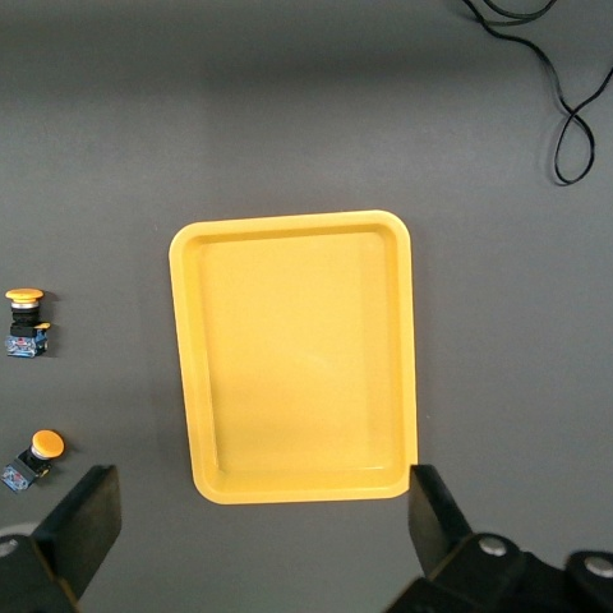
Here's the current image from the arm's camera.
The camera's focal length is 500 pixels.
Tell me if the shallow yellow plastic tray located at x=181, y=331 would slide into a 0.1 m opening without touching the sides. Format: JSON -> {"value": false}
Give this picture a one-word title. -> Tray
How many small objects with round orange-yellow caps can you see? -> Two of them
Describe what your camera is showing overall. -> I'm looking down at a plain grey surface with an empty, shallow yellow tray in the middle. Two small black parts with orange-yellow round caps and blue patterned ends lie to the left, and a thin black cable loops in the top right. My two dark gripper fingers reach in from the bottom corners.
